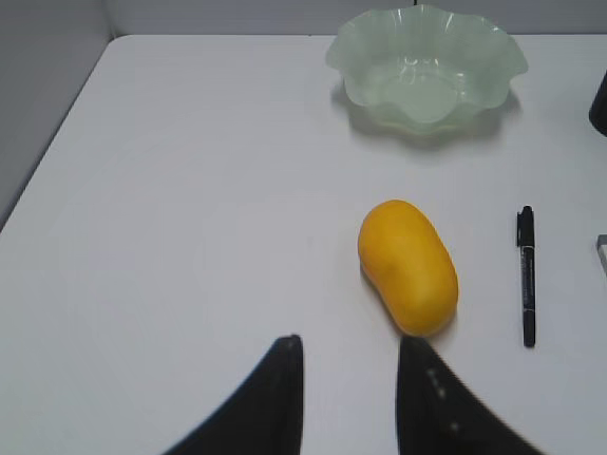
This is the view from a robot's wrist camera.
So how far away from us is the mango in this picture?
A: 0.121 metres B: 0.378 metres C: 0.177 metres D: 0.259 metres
B: 0.378 metres
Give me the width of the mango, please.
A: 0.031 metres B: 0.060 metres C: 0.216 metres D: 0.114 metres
B: 0.060 metres
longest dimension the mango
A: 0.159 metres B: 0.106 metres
B: 0.106 metres
